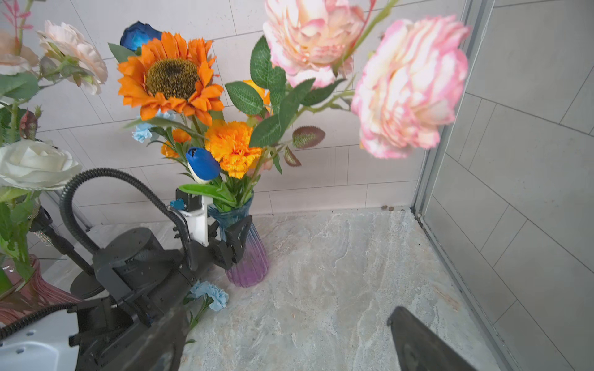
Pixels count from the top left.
As the gripper's camera sees it, which way, up or down, to aim at the orange bloom @ <165, 80>?
up

So how far away from us is the vase @ <246, 273> in this picture? Round it.
47 cm

side-to-side offset of the light blue carnation @ <203, 287> from fingertips
Round it.
20 cm left

The orange bloom @ <165, 80>, left or right of the fingertips, and how much? Round it.
12 cm left

Does reaching the vase @ <246, 273> mean moving the hand left or right?
left

In gripper-forward terms, how far away is the light blue carnation @ <203, 287> from the tips? Round it.
26 cm

